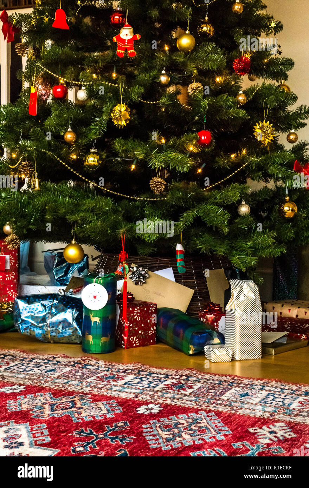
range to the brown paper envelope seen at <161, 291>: 2.631m
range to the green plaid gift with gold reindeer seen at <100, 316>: 2.345m
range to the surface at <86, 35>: 2.715m
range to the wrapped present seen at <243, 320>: 2.329m
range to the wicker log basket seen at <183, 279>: 2.644m
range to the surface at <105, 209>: 2.455m
